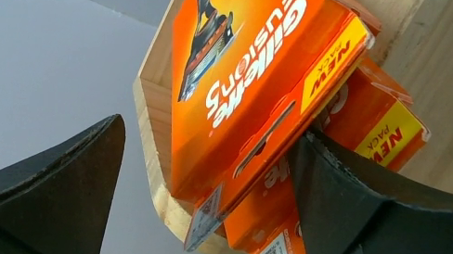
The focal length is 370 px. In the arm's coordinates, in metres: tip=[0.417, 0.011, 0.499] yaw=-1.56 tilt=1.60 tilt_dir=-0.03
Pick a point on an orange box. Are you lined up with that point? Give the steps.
Orange box: pixel (261, 12)
Where the gripper would land if lowered straight down: (210, 124)
Error right in the picture ≈ 0.037 m
Error up in the picture ≈ 0.034 m
Picture right, in the arm's axes = (cos(yaw), sin(yaw)) = (cos(-1.56), sin(-1.56)) = (0.011, -1.000)
Picture up, in the arm's axes = (-sin(yaw), cos(yaw)) = (1.000, 0.011)
Move = error right × picture right + error up × picture up = 0.037 × (0.011, -1.000) + 0.034 × (1.000, 0.011) = (0.034, -0.037) m
Target = tip + move = (0.417, 0.011) + (0.034, -0.037) = (0.451, -0.026) m
Distance to move = √(0.034² + (-0.037)²) = 0.050 m
Lined up (within 0.02 m)? 0.050 ≥ 0.02, so no
